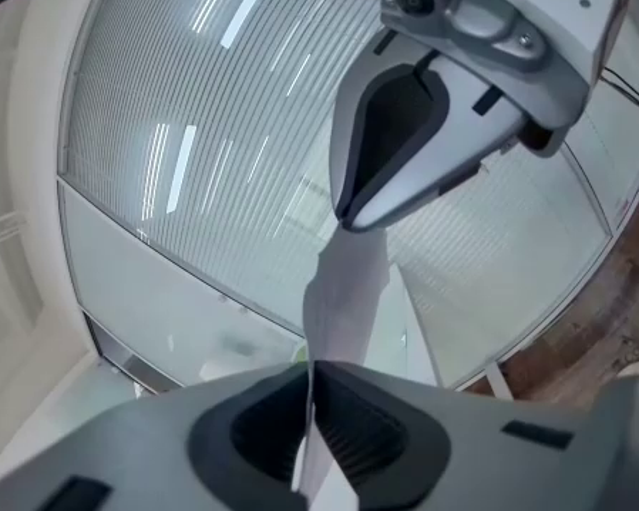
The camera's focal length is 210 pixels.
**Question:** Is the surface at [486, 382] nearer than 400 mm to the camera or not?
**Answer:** nope

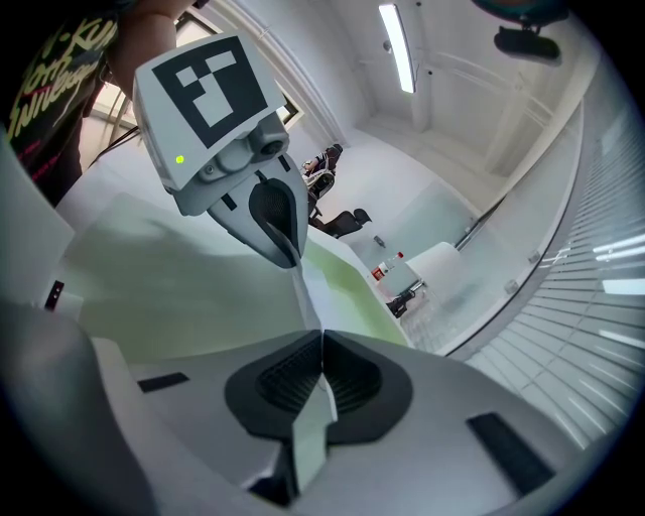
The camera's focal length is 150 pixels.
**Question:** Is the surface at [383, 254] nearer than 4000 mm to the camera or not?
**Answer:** yep

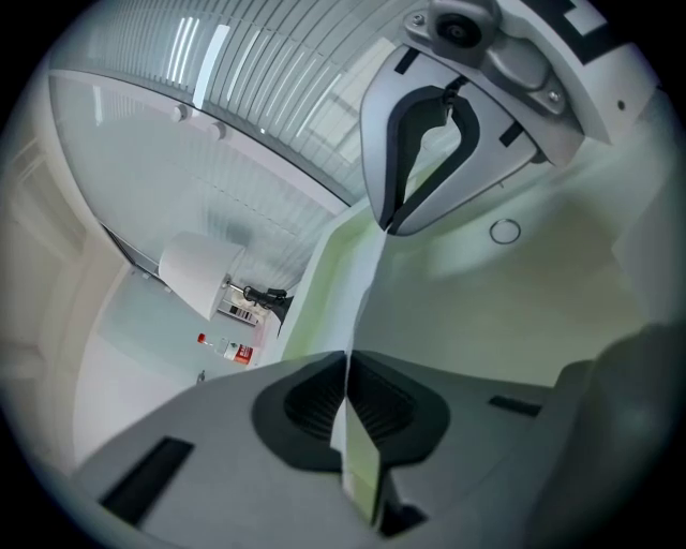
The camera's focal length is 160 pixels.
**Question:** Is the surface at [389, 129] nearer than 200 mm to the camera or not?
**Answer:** yep

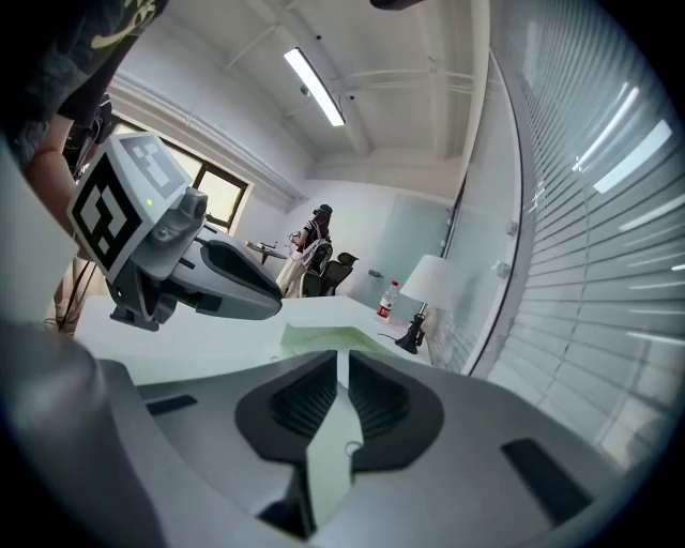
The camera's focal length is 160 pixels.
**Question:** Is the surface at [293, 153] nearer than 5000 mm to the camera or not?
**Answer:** yep

